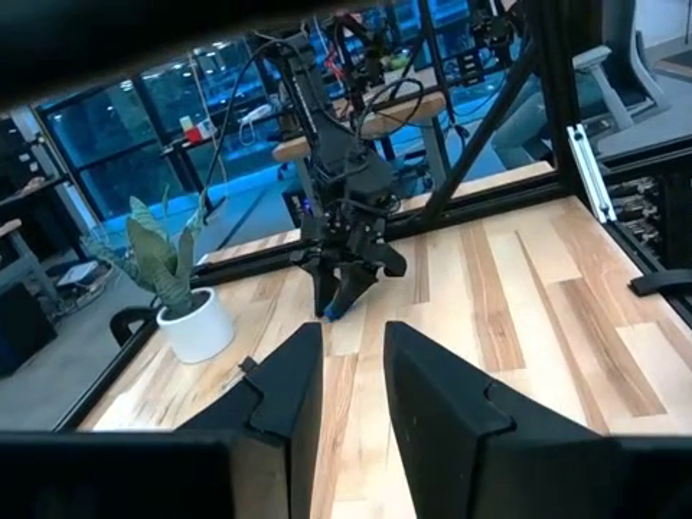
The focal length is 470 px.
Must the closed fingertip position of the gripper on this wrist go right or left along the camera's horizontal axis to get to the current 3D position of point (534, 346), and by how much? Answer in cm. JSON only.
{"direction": "right", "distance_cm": 18.7}

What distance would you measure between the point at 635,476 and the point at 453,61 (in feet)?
7.776

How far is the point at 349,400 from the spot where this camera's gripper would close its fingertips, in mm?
414

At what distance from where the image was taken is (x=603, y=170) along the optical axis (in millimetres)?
751

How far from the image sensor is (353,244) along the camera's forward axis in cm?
62.4

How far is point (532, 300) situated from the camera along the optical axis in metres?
0.554

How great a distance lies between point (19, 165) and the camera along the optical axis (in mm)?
4041

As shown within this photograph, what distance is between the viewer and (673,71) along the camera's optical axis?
3.955 metres

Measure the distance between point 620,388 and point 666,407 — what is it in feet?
0.116

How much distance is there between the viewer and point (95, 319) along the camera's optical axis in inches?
137.53

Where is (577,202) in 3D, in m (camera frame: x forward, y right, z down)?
(0.733, 0.350, -0.086)

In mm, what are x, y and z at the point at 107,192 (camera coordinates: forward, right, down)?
(4876, -2587, -726)

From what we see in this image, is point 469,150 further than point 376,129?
No

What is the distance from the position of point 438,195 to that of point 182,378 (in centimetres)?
49.6

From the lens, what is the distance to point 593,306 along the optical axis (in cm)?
51.0

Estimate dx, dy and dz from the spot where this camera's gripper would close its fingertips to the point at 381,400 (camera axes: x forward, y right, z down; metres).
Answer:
(0.375, 0.033, 0.125)

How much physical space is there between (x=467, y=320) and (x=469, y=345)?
0.047m

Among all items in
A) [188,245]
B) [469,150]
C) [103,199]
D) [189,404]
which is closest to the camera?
[189,404]

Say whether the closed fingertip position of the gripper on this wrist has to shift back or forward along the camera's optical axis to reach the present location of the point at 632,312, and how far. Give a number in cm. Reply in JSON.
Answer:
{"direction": "forward", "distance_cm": 37.5}

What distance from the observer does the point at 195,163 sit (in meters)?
4.914

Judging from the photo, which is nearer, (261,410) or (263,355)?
(261,410)

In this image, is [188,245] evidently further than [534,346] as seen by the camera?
Yes

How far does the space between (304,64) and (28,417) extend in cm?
272.8

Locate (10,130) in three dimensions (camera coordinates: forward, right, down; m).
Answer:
(4.049, -3.075, -1.185)

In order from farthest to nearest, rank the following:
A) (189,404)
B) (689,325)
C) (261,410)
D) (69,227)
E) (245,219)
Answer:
1. (69,227)
2. (245,219)
3. (189,404)
4. (689,325)
5. (261,410)

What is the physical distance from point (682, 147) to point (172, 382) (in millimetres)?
823

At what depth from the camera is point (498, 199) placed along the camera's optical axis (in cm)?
79.1
